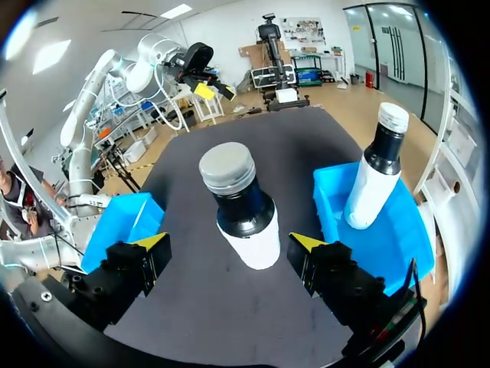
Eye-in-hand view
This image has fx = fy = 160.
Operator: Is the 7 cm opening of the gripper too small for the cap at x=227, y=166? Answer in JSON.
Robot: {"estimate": false}
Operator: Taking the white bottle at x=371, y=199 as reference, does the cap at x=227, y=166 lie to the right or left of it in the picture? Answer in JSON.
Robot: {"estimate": "left"}
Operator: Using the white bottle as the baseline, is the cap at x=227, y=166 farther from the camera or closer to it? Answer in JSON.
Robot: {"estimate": "closer"}
